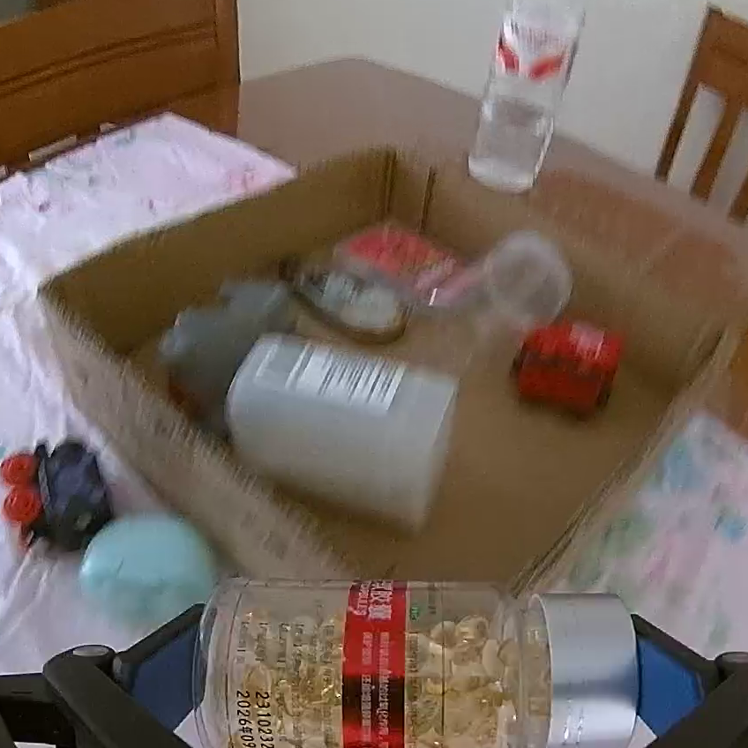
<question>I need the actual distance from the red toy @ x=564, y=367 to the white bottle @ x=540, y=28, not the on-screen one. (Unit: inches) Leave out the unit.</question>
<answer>11.4</answer>
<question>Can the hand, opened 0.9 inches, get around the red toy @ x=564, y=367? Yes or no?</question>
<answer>No.</answer>
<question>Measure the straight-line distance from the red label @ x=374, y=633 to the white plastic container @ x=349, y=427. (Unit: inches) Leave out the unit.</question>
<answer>5.3</answer>
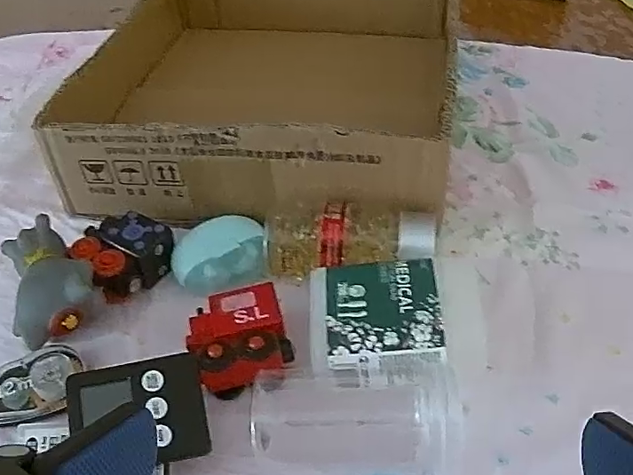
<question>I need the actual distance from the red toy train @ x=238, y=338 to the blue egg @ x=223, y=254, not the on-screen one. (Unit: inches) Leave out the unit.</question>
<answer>2.5</answer>
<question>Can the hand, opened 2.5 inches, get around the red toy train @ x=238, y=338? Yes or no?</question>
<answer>Yes.</answer>
